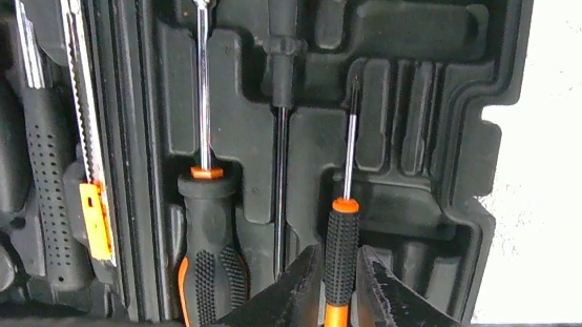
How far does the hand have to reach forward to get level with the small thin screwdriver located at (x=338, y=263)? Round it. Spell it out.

one centimetre

